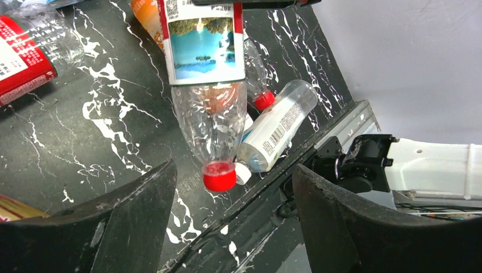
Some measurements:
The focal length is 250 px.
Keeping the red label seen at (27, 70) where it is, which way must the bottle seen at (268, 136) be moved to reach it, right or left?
Left.

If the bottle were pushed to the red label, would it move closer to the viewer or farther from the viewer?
Closer.

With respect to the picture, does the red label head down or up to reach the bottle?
Down.

